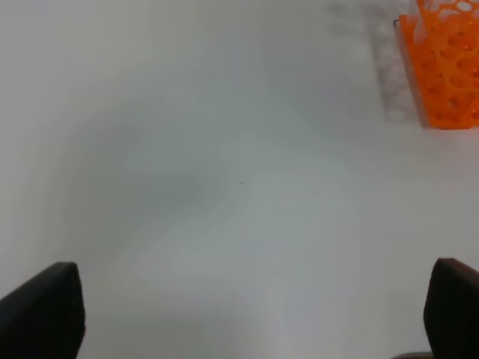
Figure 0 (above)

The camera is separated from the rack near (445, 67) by 0.45 m.
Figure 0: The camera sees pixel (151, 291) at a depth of 0.38 m.
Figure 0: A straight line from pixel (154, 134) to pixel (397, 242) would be 0.26 m long.
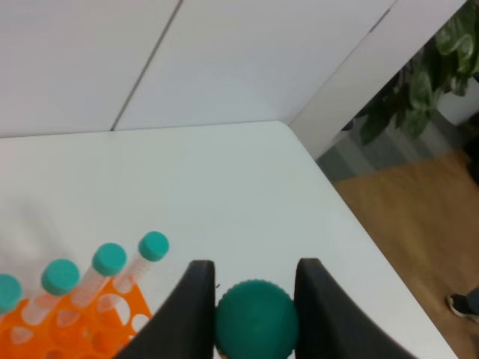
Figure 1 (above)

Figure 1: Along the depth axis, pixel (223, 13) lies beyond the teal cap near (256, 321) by 0.37 m.
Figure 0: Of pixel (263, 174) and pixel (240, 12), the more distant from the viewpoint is pixel (240, 12).
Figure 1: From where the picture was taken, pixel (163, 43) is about 0.47 m away.
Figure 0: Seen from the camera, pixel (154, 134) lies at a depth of 0.47 m.
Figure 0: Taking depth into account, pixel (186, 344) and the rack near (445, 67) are 0.35 m apart.
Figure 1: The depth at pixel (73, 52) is 0.41 m.
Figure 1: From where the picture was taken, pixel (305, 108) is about 0.81 m away.
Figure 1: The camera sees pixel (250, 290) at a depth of 0.11 m.
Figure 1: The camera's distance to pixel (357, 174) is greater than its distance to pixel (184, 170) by 2.04 m.
